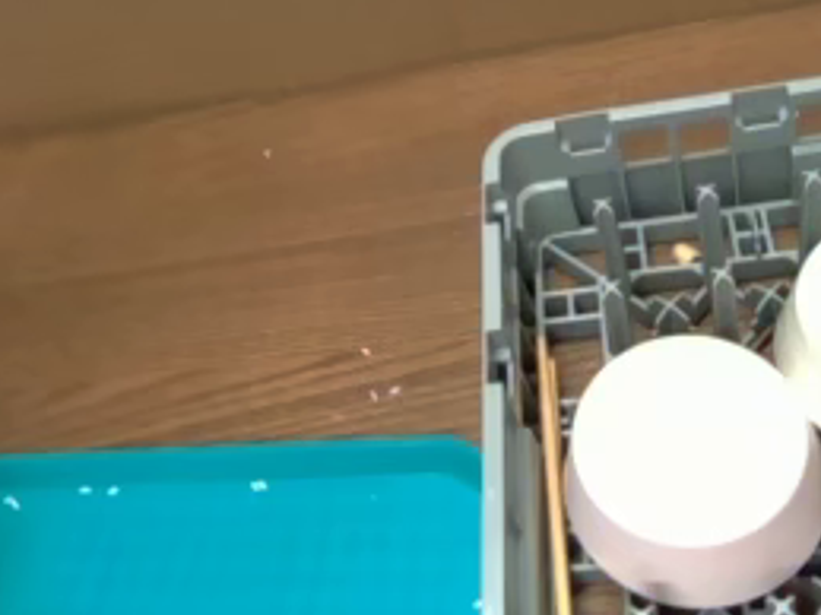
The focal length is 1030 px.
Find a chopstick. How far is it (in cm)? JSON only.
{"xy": [549, 372], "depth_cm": 55.8}
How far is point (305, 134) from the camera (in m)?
0.775
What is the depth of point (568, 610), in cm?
46.5
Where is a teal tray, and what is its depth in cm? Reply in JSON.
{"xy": [239, 581], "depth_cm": 54.2}
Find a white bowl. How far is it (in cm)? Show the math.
Pixel: (695, 461)
Edges: (697, 337), (697, 607)
Size in the image = 607 - 337 = 270 px
Real size: about 11.1 cm
Depth = focal length * real size / size in the image = 1030 * 11.1 / 270 = 42.3 cm
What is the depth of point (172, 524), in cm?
57.6
